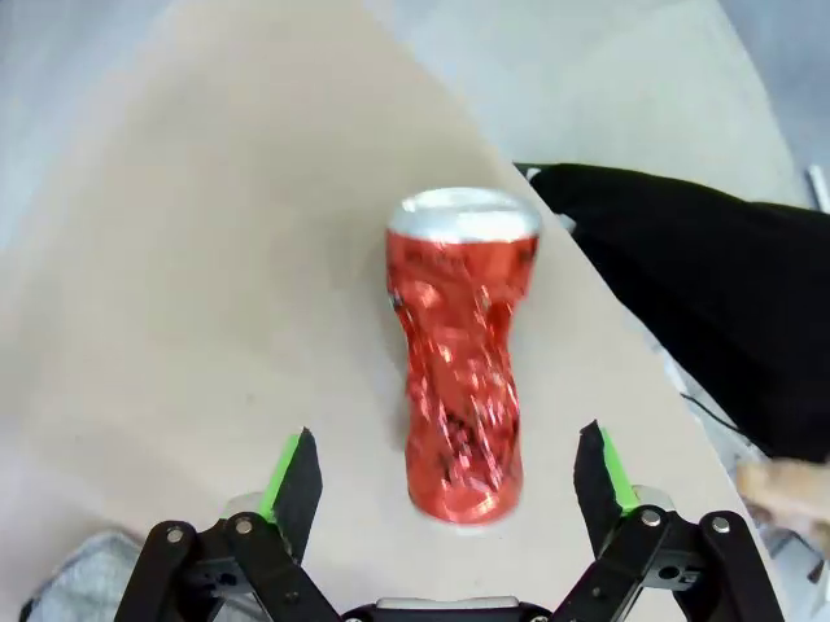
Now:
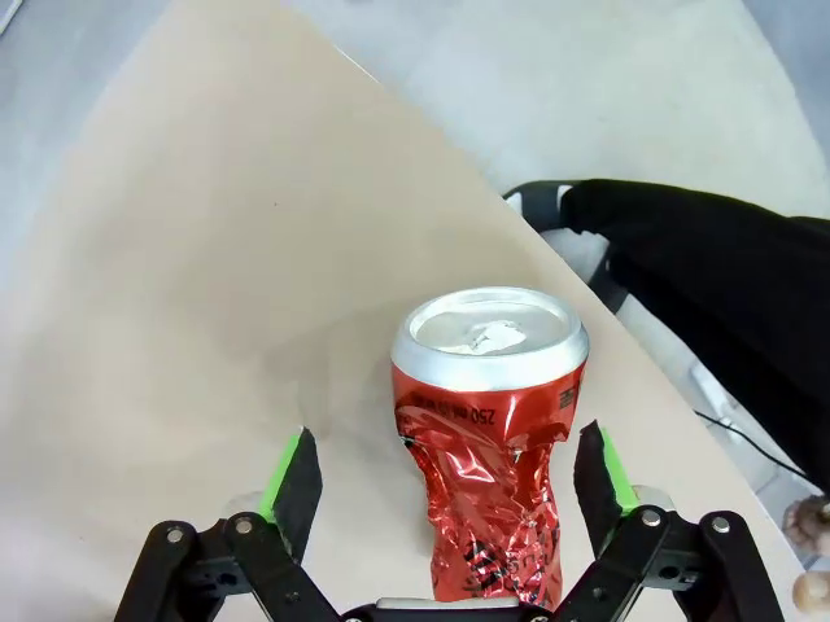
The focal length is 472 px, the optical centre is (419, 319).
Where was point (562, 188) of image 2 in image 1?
[531, 171]
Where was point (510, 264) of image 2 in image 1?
[482, 183]
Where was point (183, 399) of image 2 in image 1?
[197, 288]
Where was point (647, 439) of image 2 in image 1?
[599, 355]
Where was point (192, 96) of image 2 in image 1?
[236, 31]
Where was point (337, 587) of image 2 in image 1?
hidden
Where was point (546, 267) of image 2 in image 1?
[512, 188]
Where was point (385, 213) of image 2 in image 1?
[385, 133]
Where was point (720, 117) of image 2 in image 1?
[691, 114]
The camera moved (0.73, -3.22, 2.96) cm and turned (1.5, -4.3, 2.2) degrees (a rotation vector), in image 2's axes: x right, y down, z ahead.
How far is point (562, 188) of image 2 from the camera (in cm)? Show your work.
Same point in image 1: (531, 171)
Lens distortion: too large to triangulate
Depth: about 101.0 cm
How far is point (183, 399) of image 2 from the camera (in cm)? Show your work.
Same point in image 1: (197, 288)
Lens distortion: too large to triangulate
Depth: about 14.7 cm
